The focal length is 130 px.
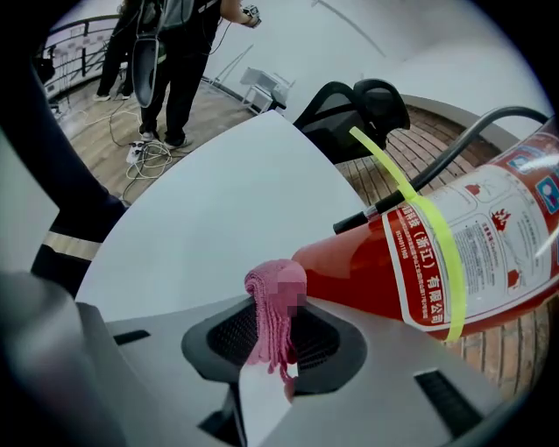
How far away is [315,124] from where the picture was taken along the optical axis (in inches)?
21.50

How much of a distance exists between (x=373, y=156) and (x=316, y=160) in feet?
2.321

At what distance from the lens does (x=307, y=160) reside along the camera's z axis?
337 mm

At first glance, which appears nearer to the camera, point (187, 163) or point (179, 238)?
point (179, 238)

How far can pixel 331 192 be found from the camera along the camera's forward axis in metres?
0.347

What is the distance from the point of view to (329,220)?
0.275 m

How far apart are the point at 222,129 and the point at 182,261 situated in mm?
1811

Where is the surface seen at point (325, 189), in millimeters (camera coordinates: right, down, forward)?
(118, -87, 328)

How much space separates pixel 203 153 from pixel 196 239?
0.391 feet

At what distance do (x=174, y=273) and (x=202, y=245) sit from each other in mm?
36

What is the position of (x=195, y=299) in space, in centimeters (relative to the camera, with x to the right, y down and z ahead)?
(-7.2, 6.5, 9.3)

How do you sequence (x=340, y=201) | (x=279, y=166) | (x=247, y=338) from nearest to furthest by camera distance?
(x=247, y=338), (x=279, y=166), (x=340, y=201)

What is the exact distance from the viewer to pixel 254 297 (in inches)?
3.52

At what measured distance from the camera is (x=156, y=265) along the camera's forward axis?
84 millimetres

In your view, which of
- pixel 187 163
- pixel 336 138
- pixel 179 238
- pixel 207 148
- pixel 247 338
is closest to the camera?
pixel 247 338

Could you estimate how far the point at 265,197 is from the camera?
0.615 ft

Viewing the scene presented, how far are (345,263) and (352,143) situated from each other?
761mm

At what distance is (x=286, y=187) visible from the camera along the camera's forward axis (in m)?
0.228

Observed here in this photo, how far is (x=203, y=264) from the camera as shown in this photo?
0.109 meters

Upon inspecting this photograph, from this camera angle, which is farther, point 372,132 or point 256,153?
point 372,132

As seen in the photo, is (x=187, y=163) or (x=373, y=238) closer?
(x=373, y=238)

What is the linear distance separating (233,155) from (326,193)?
233 mm

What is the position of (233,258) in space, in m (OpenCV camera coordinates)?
(-0.047, 0.035, 0.128)
